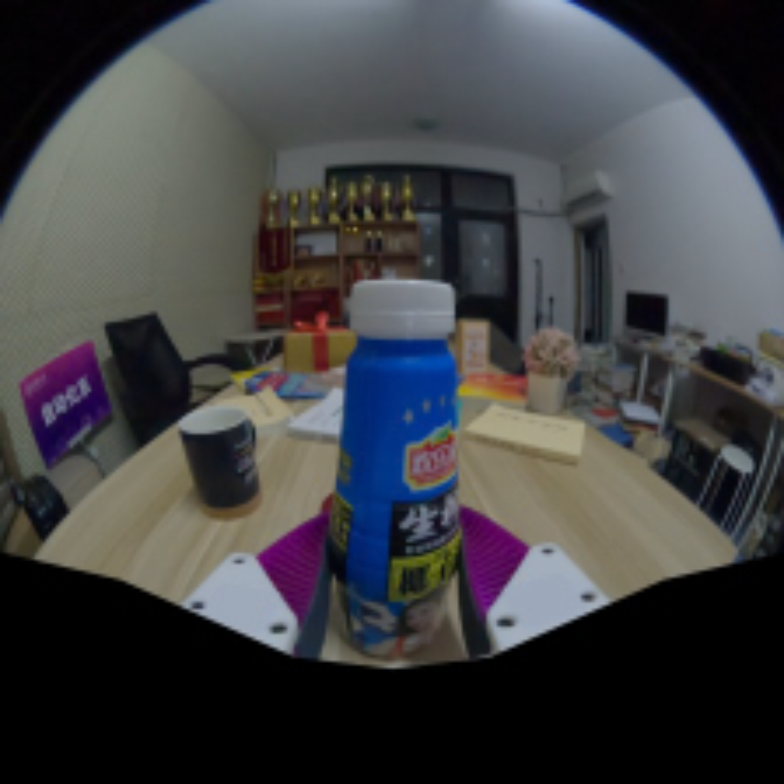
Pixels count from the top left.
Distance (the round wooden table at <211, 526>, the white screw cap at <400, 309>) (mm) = 295
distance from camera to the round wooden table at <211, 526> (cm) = 24.8
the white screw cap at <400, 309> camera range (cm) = 8.9
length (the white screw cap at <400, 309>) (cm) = 3.2
